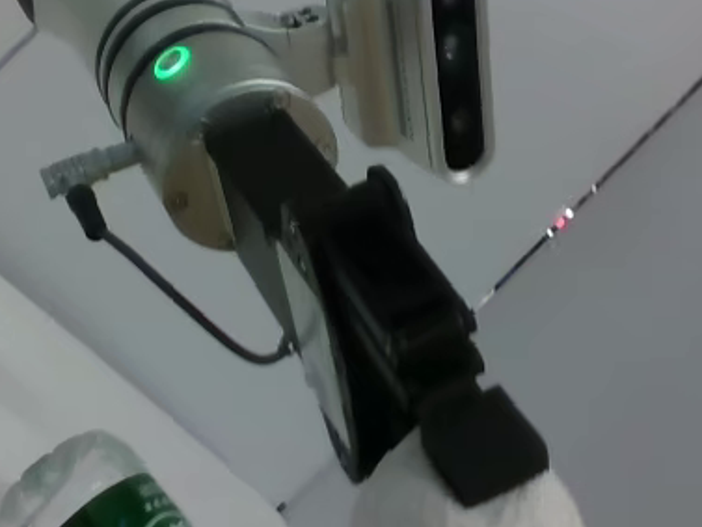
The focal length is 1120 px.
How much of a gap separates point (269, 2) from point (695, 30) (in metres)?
0.358

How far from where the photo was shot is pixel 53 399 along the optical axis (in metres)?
0.665

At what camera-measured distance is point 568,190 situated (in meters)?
0.938

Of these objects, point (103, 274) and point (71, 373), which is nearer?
point (71, 373)

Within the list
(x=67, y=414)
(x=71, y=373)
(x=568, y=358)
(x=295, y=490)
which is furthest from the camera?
(x=295, y=490)

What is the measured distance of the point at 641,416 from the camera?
29.93 inches

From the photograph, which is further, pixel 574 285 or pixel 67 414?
pixel 574 285

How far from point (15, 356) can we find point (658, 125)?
0.556m

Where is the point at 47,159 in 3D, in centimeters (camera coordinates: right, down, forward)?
(-22.1, -7.6, 81.0)

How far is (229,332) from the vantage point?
0.888m

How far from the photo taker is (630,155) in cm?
94.3

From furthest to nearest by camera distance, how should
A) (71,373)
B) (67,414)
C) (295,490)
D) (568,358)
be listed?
(295,490) > (568,358) > (71,373) > (67,414)

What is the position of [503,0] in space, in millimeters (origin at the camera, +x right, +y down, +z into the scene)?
(119, -205, 875)

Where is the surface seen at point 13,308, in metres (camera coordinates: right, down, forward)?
(-0.225, 0.030, 0.751)

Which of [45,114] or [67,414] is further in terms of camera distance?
[45,114]

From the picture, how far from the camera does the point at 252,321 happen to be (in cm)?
89.0

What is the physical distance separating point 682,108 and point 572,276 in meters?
0.177

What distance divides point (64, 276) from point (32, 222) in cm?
4.8

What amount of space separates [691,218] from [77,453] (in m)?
0.557

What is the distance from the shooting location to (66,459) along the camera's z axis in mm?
436

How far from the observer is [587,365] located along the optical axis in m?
0.823

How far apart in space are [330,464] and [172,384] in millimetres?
150

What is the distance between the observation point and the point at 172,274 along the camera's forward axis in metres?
0.861
